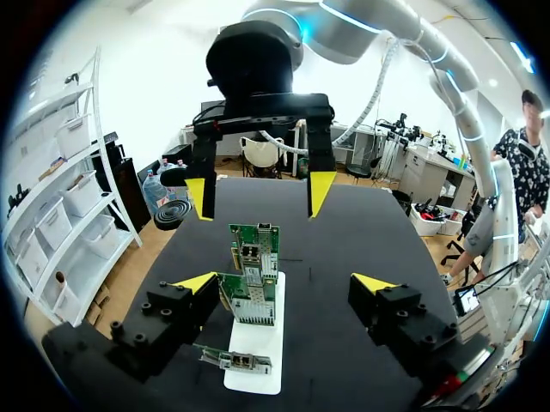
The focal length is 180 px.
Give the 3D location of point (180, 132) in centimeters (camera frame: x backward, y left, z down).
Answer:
(-229.6, 158.6, -120.2)

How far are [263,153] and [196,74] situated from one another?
216.5 centimetres

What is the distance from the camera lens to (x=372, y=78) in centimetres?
205.1

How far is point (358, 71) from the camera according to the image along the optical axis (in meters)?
2.05

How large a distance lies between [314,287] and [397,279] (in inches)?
7.43

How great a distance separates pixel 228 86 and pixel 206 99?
3.40 metres

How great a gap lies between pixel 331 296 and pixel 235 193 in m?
0.43

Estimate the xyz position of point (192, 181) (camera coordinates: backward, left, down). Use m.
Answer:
(-0.150, 0.083, -0.026)

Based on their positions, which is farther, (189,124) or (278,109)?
(189,124)

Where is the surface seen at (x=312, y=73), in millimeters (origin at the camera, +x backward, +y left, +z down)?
(-2219, -459, -2148)

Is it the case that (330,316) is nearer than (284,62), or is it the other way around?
(284,62)

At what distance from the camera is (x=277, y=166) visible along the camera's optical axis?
219.8 centimetres

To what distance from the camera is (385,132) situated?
6.923 ft

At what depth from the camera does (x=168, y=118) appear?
192.5 centimetres

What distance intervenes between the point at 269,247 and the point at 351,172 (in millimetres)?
1855

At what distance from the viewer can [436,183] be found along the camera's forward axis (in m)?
1.44

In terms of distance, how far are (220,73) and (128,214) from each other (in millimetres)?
1890

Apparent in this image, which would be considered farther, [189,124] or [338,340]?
[189,124]

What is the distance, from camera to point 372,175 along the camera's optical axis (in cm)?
256.1

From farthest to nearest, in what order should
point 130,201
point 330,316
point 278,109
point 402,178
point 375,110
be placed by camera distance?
point 375,110 > point 402,178 > point 130,201 > point 330,316 > point 278,109

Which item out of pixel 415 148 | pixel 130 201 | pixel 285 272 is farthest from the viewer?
pixel 415 148

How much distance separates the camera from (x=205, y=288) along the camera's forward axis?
0.08 meters

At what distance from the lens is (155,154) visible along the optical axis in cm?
186.7
